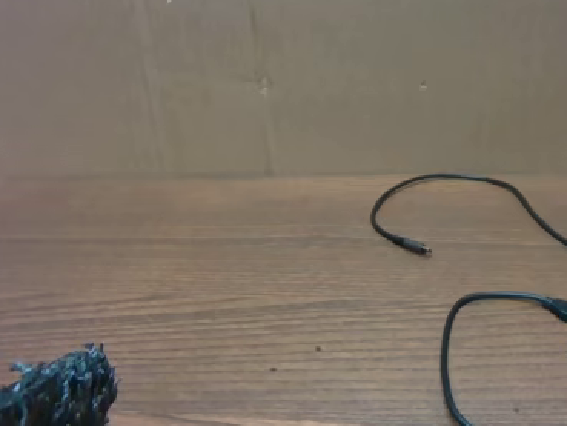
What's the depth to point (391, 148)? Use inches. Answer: Roughly 24.0 inches.
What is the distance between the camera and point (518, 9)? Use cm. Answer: Roughly 50.4 centimeters.
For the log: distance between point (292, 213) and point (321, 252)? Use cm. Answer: Roughly 9.3 centimeters.
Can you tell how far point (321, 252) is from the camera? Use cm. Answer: Roughly 48.0 centimeters.
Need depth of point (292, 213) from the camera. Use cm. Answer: Roughly 56.0 centimeters.
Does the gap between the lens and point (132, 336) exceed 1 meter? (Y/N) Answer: N.
